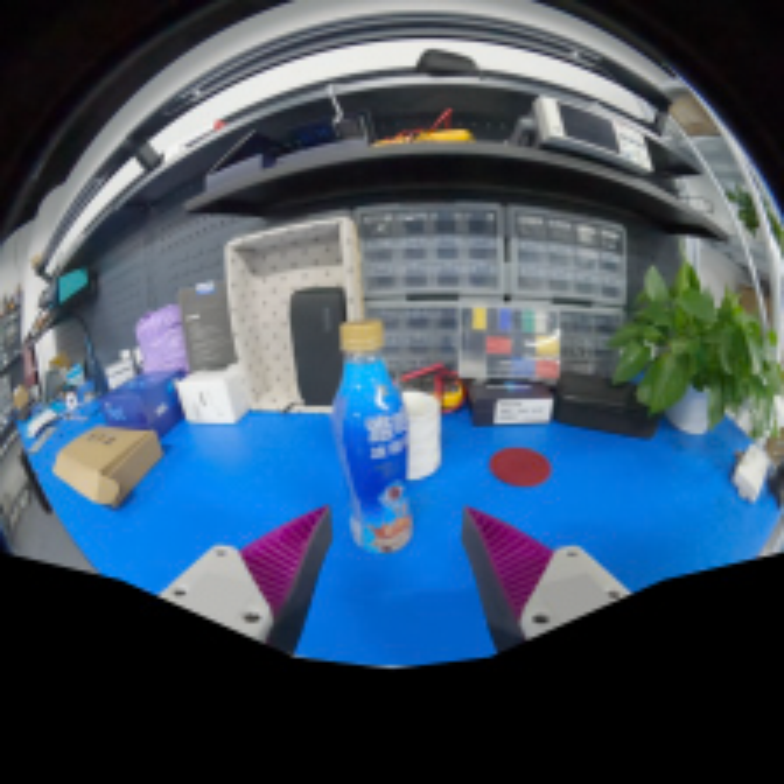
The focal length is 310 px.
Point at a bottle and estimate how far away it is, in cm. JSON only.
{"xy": [369, 411], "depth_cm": 21.4}
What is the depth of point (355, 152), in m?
0.339
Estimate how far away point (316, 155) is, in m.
0.346
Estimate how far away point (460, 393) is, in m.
0.529
